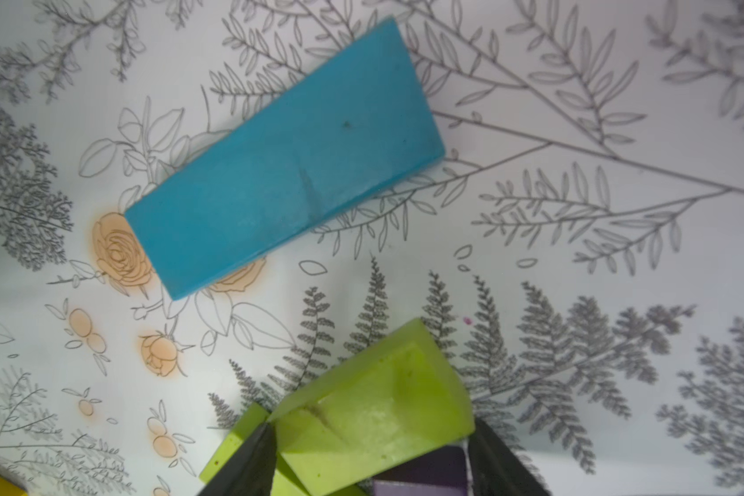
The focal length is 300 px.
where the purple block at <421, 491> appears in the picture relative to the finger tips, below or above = below
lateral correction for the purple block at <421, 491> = right
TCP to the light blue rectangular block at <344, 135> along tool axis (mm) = 13
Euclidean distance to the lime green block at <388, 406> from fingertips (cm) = 2
